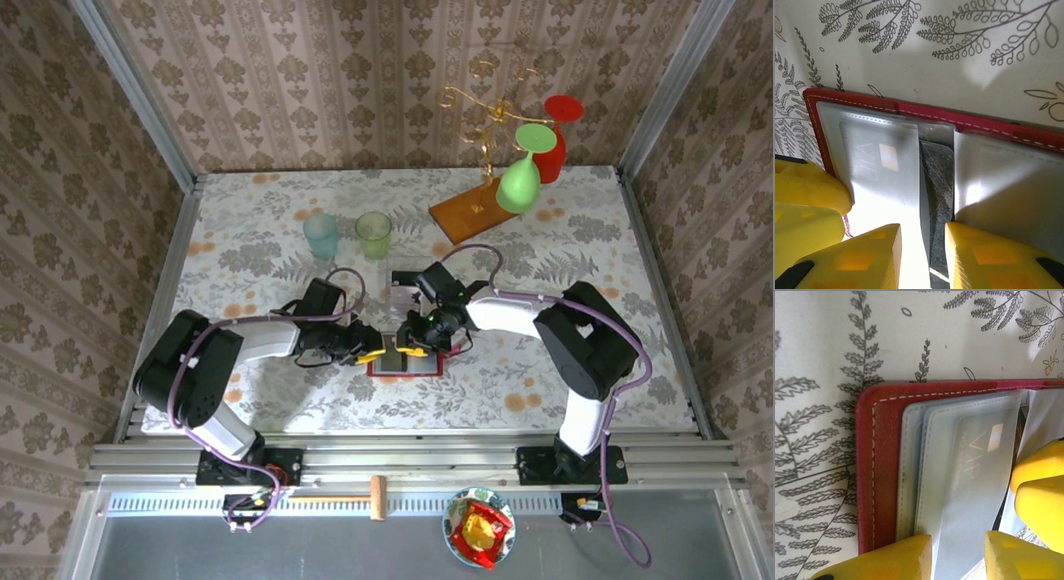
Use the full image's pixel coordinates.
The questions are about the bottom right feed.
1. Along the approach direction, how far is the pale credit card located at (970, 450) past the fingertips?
Estimated 19 mm.
